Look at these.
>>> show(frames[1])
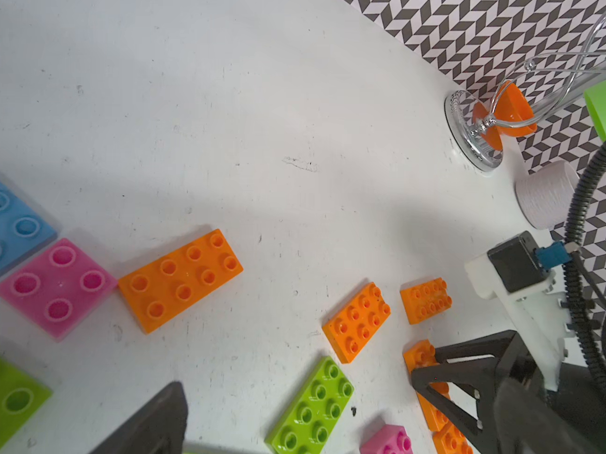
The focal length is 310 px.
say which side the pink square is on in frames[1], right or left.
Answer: Left
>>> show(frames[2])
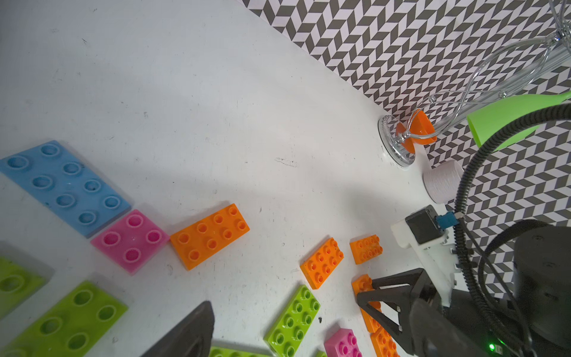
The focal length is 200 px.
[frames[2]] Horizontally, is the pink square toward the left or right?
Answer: Left
